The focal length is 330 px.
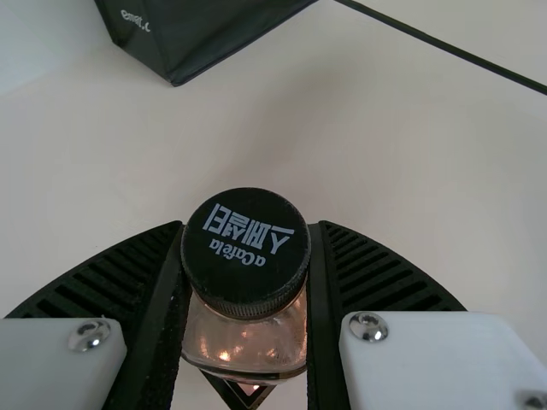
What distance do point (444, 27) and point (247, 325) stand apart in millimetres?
506

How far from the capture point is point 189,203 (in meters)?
0.31

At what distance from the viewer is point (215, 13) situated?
0.38 meters

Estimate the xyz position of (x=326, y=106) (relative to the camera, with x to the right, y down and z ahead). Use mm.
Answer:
(59, -106, 376)

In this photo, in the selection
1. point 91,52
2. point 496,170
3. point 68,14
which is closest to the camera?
point 496,170

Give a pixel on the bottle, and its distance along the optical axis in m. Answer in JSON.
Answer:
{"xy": [246, 342], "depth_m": 0.115}

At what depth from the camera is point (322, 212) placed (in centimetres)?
30.3

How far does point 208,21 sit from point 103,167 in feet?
0.66

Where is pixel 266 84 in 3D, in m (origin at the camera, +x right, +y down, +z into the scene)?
(-0.009, -0.138, 0.395)

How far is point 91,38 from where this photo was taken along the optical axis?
42.0 cm

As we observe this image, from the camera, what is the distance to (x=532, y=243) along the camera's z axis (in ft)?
0.94

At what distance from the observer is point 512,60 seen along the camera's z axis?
41.8 cm

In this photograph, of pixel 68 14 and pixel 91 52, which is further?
pixel 91 52

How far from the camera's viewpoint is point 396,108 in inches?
14.66

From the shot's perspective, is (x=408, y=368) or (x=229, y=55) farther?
(x=229, y=55)

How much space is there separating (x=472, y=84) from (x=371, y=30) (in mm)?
152

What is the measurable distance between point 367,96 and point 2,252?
1.283ft

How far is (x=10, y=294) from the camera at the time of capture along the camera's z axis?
10.43 inches
